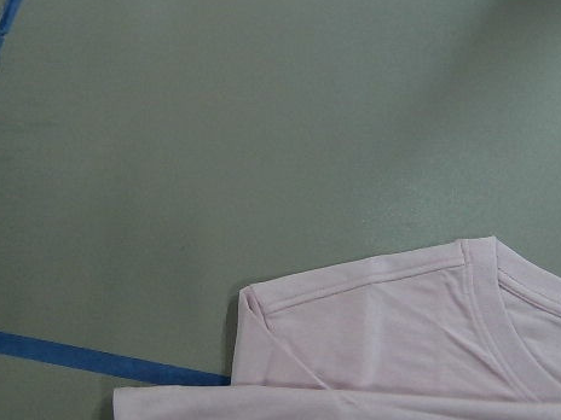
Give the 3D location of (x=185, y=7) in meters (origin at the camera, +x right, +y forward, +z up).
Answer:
(-0.061, 0.357, 0.130)

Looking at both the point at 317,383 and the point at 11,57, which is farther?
the point at 11,57

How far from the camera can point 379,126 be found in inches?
14.07

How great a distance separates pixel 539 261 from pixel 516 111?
106 millimetres

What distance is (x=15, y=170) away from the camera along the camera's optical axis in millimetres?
294

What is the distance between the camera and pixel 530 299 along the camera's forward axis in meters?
0.334

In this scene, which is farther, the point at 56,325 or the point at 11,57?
the point at 11,57

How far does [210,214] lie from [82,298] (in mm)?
80

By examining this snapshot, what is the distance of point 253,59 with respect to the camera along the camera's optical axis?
1.164 feet

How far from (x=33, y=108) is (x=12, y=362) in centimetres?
13.9

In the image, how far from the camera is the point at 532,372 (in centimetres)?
31.7

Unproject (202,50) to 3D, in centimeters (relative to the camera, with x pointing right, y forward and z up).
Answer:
(-4.9, 34.9, 10.0)

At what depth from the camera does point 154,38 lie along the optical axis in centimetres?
34.4

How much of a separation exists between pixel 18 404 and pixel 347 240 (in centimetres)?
18.7

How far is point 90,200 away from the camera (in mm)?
297

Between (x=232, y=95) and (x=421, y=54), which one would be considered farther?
(x=421, y=54)

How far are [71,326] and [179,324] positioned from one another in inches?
2.06

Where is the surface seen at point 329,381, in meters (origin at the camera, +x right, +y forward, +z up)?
(0.025, 0.290, -0.088)

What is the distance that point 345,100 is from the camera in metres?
0.359

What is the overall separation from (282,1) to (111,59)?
4.84 inches

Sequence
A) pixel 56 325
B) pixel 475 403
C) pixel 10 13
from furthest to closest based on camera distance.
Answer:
pixel 10 13, pixel 475 403, pixel 56 325

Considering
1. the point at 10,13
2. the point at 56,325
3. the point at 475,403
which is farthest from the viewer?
the point at 10,13

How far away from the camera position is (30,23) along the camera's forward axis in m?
0.328
